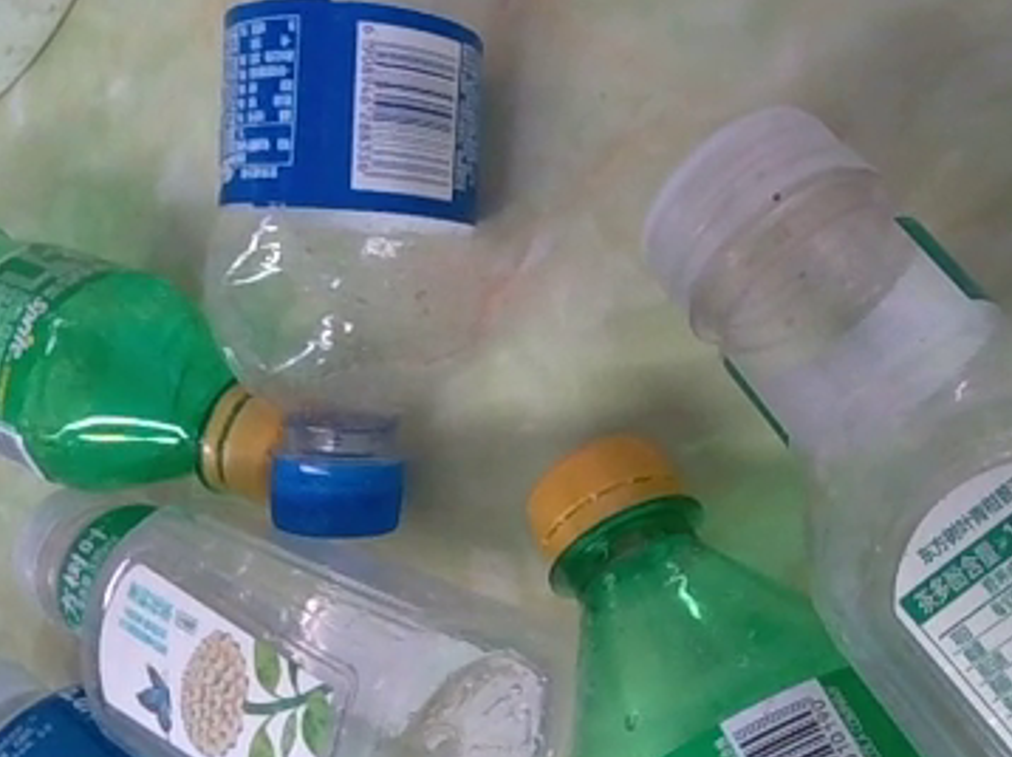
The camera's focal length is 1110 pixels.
Query: Between the green bottle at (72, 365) and the blue cap at (323, 495), which one has the shorter length in reality?
Result: blue cap
Query: To reach the green bottle, which way would the blue cap at (323, 495) need to slide across the image, right or left?
Result: left
Query: Answer down or up: on screen, which way is the blue cap at (323, 495) from the green bottle?
Result: down
